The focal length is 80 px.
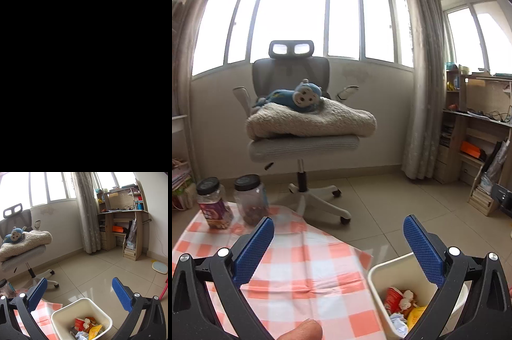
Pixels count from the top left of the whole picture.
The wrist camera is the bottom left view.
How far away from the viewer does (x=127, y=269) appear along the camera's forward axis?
892mm

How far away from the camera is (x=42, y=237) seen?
57.2 centimetres

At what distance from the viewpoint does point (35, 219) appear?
101.1 centimetres

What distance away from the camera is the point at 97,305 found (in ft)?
1.859

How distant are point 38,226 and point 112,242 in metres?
1.315

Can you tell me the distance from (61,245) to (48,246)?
0.764 ft

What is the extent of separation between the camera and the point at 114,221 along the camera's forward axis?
53.97 inches

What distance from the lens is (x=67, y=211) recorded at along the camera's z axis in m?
1.250

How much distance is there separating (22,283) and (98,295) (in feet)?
3.746

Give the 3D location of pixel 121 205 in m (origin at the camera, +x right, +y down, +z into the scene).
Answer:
(0.722, -0.952, 1.156)

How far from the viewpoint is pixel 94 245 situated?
1.377 meters

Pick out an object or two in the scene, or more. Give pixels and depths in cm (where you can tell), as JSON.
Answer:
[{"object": "red wrapper", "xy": [79, 324], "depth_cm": 35.0}, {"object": "yellow packet", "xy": [93, 331]}, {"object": "wooden desk", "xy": [124, 220], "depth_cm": 117.5}, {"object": "cream trash bin", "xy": [106, 315], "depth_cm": 25.6}, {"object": "floor scale", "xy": [160, 267]}]

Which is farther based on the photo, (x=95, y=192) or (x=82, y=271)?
(x=95, y=192)

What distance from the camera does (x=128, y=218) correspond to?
1085 mm

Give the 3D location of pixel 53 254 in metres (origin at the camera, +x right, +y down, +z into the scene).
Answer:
(-0.537, -0.032, 1.340)

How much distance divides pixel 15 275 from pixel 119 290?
5.279 feet

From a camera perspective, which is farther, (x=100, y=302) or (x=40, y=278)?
(x=40, y=278)

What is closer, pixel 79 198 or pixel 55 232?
pixel 79 198
